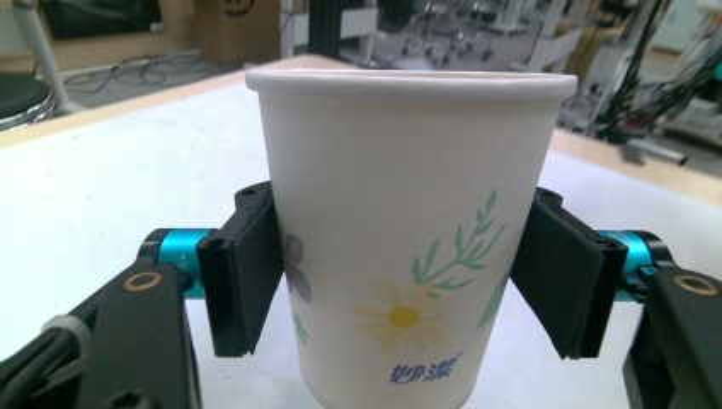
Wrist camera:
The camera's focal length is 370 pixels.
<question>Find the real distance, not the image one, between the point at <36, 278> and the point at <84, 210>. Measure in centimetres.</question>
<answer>approx 5.1 cm</answer>
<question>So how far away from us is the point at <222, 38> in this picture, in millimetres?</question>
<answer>Looks like 2172 mm.</answer>
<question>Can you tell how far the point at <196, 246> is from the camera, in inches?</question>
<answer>I'd say 2.8 in.</answer>
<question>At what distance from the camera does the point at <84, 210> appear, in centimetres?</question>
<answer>Around 20.9 cm.</answer>
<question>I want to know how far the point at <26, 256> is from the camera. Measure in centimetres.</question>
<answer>The depth is 17.9 cm.</answer>
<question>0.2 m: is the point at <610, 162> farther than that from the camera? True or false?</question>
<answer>True.</answer>
